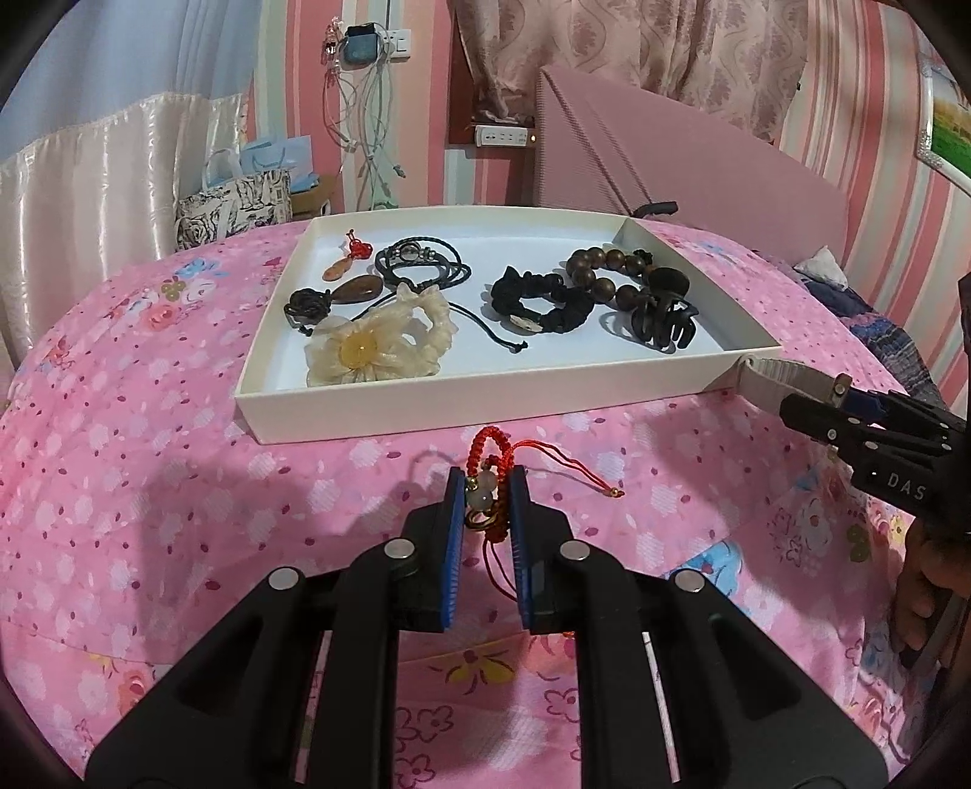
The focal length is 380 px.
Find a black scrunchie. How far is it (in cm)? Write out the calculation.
Location: (510, 289)
Endpoints: (501, 277), (579, 325)
Size in the image = √((579 − 501)² + (325 − 277)²) = 92 px
Real size ≈ 6.3 cm
Depth = focal length × real size ÷ size in the image = 380 × 6.3 ÷ 92 = 26.0 cm
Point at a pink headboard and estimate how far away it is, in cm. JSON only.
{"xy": [615, 146], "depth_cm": 86.2}
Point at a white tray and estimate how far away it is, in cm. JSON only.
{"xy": [595, 365], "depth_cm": 17.0}
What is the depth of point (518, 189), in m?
1.013
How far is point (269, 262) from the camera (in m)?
0.295
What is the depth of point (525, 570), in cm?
7.7
